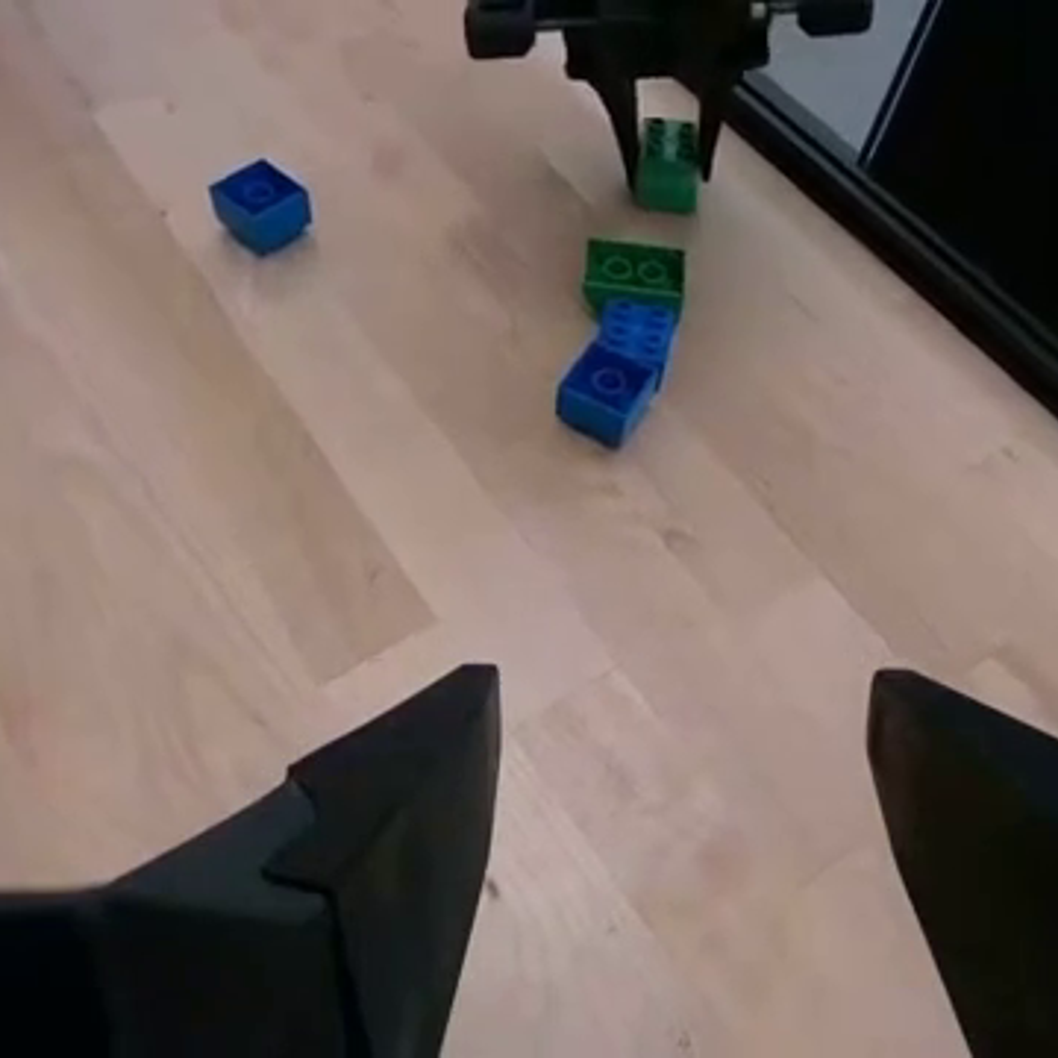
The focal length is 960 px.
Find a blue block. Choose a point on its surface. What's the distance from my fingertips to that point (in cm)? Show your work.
Where the fingertips would meet: pixel (700, 700), depth ~ 10.9 cm
Blue block: pixel (260, 201), depth ~ 43.0 cm
Ahead = object depth - fingertip depth = 43.0 - 10.9 = 32.1 cm
Right of the fingertips ~ -16.8 cm
Down from the fingertips ~ -17.1 cm
Distance = sqrt(ahead**2 + right**2 + down**2) = sqrt(32.1**2 + (-16.8)**2 + (-17.1)**2) = 40.1 cm
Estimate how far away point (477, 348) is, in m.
0.427
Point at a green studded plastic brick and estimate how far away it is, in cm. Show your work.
Location: (633, 268)
Opposite edges: (586, 274), (683, 277)
Size in the image = sqrt((683 - 586)**2 + (277 - 274)**2) = 97 px
True size ~ 4.5 cm
Distance = focal length * true size / size in the image = 960 * 4.5 / 97 = 44.5 cm
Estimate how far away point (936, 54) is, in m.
1.579
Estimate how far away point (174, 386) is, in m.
0.395
